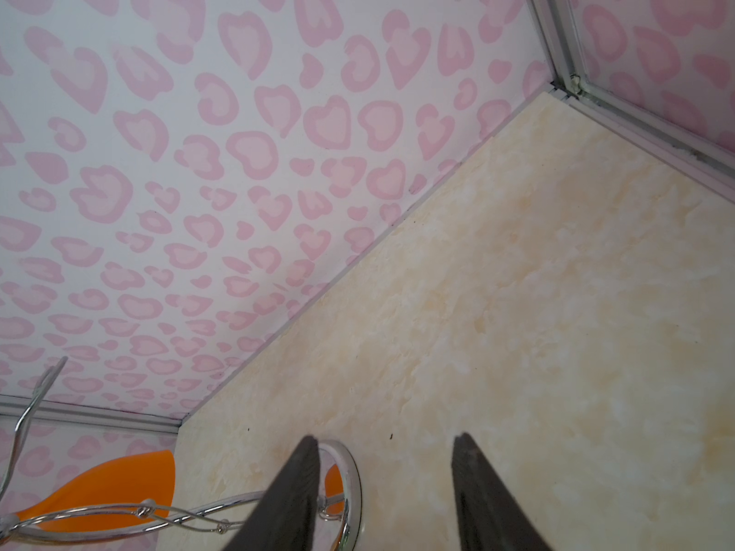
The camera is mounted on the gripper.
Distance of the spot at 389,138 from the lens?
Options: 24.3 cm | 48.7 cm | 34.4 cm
48.7 cm

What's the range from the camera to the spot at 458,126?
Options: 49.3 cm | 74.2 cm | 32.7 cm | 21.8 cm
49.3 cm

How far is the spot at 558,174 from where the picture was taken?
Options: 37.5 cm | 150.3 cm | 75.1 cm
37.5 cm

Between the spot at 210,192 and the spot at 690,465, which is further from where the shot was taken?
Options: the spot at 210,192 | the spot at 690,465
the spot at 210,192

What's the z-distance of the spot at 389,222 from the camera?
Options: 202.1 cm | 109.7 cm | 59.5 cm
59.5 cm

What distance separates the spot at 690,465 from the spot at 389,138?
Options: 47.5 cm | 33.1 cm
47.5 cm

